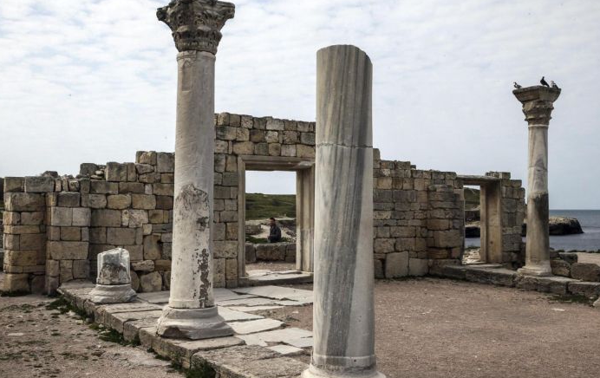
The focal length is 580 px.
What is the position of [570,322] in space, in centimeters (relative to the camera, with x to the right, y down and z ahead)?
(414, 204, 895)

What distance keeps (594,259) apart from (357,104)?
61.4ft

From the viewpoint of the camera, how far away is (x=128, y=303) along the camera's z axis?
9.01 meters

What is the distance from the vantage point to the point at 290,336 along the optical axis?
7.21 metres

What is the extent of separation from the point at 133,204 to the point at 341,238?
7906mm

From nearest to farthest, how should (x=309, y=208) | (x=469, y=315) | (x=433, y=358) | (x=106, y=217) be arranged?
(x=433, y=358) → (x=469, y=315) → (x=106, y=217) → (x=309, y=208)

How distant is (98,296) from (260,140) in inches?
205

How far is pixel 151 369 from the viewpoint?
592 cm

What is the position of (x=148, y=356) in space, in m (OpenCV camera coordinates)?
(-1.69, 1.87, 6.43)

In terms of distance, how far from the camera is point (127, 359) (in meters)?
6.34

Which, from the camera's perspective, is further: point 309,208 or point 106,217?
point 309,208

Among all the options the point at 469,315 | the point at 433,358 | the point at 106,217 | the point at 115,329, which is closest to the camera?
the point at 433,358

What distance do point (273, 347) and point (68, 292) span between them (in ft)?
16.4

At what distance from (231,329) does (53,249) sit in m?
5.53

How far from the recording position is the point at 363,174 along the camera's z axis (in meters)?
4.38

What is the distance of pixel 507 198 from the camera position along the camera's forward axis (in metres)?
16.8

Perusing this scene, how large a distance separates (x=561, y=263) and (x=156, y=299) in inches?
364

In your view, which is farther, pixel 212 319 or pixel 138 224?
pixel 138 224

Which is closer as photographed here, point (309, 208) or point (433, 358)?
point (433, 358)

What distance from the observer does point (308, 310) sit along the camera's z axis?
9.48 meters

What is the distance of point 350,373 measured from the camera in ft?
13.7

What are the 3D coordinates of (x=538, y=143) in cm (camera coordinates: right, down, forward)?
(524, -100, 1289)

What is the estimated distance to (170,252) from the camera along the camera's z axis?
11.6 metres
